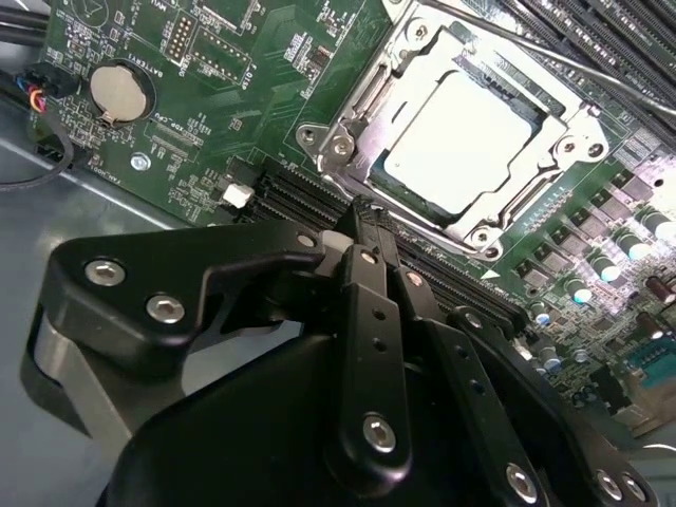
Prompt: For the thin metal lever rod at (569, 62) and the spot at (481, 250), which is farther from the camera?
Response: the spot at (481, 250)

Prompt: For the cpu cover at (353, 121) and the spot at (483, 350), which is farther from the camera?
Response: the cpu cover at (353, 121)

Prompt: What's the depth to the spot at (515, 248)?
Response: 18.2 cm

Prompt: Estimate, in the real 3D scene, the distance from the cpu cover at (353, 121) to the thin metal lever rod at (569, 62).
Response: 7.6 cm

